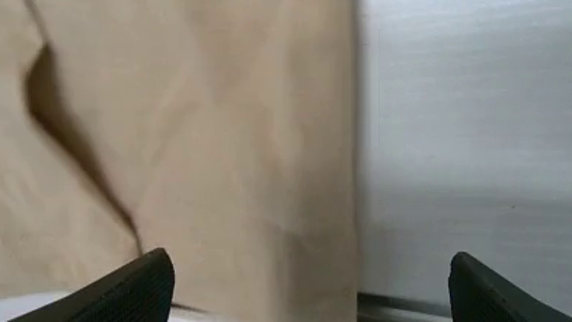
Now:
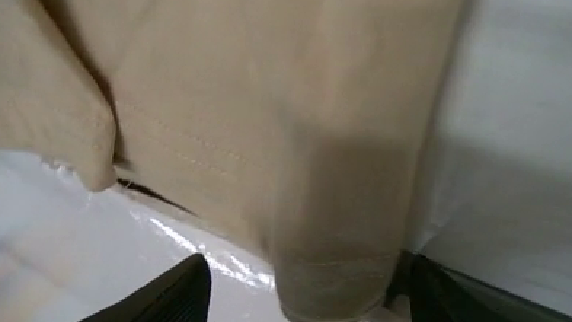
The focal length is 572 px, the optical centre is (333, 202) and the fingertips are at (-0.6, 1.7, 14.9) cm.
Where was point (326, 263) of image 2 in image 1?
[305, 306]
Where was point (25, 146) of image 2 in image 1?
[62, 284]
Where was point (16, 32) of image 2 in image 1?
[60, 193]
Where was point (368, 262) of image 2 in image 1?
[336, 298]
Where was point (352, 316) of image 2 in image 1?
out of view
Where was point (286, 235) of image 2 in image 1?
[273, 296]
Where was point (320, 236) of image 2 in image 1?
[297, 285]
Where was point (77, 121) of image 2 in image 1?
[108, 251]
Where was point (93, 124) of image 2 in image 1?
[121, 250]
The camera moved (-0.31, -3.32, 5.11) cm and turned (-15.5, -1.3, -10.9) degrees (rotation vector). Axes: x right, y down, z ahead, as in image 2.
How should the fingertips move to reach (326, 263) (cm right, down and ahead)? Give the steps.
Same point in image 1: (305, 306)
Lens distortion: small
Without the rotation = (305, 306) rotated by (15.5, 1.3, 10.9) degrees = (314, 145)
Disparity in y = 145 - 263 = -118 px
Pixels from centre = 145 - 202 = -57 px
Depth = (focal length * move down - pixels from centre * move ahead) / disparity = (572 * (-3.32) - (-57) * 5.11) / (-118) = (-1899.04 - (-291.27)) / (-118) = -1607.77 / (-118) = 13.6 cm
Right of the camera = (x - centre x) * depth / focal length = (326 - 333) * 13.6 / 572 = -0.2 cm
Down from the camera = (y - centre y) * depth / focal length = (263 - 202) * 13.6 / 572 = 1.5 cm
From the fingertips = (right, down, depth) - fingertips = (-0.2, 1.5, 13.6) - (-0.6, 1.7, 14.9) = (0.4, -0.2, -1.3) cm
If I closed now, would that point be between the fingertips? maybe
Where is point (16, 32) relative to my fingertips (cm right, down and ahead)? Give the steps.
Same point in image 1: (60, 193)
Lens distortion: small
Without the rotation = (60, 193) rotated by (15.5, 1.3, 10.9) degrees = (83, -18)
Disparity in x = 83 - 16 = 67 px
Pixels from centre = 83 - 333 = -250 px
Depth = (focal length * move right - pixels from centre * move ahead) / disparity = (572 * (-0.31) - (-250) * 5.11) / 67 = (-177.32 - (-1277.5)) / 67 = 1100.18 / 67 = 16.4 cm
Right of the camera = (x - centre x) * depth / focal length = (16 - 333) * 16.4 / 572 = -9.1 cm
Down from the camera = (y - centre y) * depth / focal length = (32 - 202) * 16.4 / 572 = -4.9 cm
From the fingertips = (right, down, depth) - fingertips = (-9.1, -4.9, 16.4) - (-0.6, 1.7, 14.9) = (-8.5, -6.6, 1.5) cm
If I closed now, would that point be between the fingertips? no
